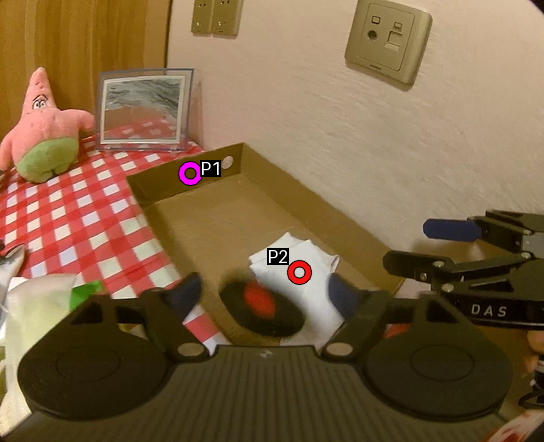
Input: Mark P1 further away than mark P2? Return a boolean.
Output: true
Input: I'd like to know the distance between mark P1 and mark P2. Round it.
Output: 0.23 meters
